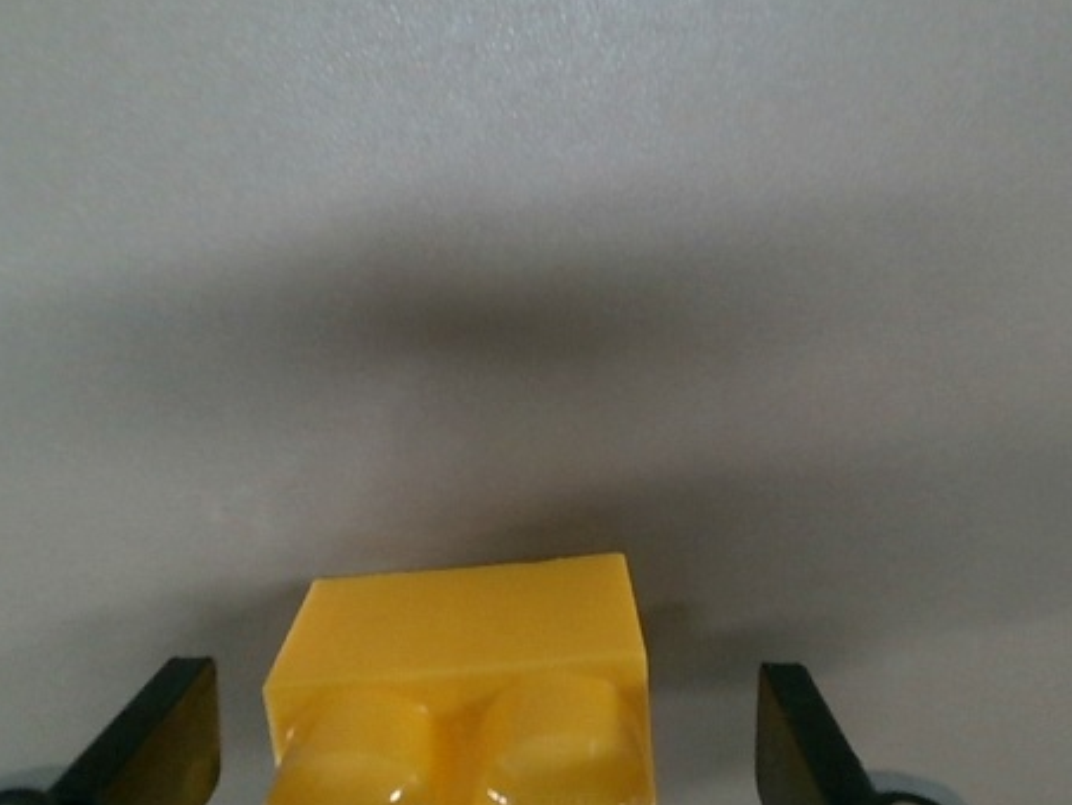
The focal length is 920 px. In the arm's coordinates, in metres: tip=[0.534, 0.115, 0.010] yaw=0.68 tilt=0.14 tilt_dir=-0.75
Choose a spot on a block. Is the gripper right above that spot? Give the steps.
Block: pixel (460, 699)
Going straight down, the gripper lands at: (491, 683)
Gap right in the picture: about -0.005 m
Gap up in the picture: about 0.004 m
Picture right, in the arm's axes = (cos(yaw), sin(yaw)) = (cos(0.68), sin(0.68)) = (0.778, 0.629)
Picture up, in the arm's axes = (-sin(yaw), cos(yaw)) = (-0.629, 0.778)
Move = gap right * picture right + gap up * picture up = -0.005 * (0.778, 0.629) + 0.004 * (-0.629, 0.778) = (-0.006, 0.000) m
Goal = tip + move = (0.534, 0.115) + (-0.006, 0.000) = (0.528, 0.115) m
Distance to move = sqrt((-0.006)^2 + 0.000^2) = 0.006 m
Lined up (within 0.02 m)? 0.006 < 0.02, so yes
